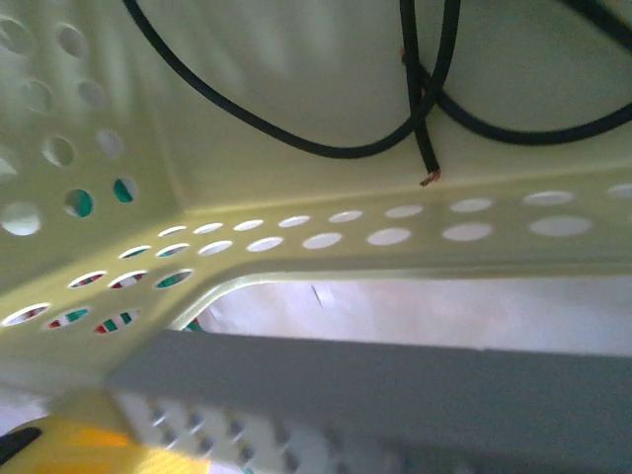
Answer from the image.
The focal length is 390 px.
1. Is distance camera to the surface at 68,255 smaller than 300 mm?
yes
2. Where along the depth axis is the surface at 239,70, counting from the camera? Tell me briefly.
That's 114 mm.
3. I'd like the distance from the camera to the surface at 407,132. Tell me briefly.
Depth: 98 mm.
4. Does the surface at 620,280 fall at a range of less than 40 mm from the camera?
no
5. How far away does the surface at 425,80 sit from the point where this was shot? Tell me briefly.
I'd estimate 95 mm.
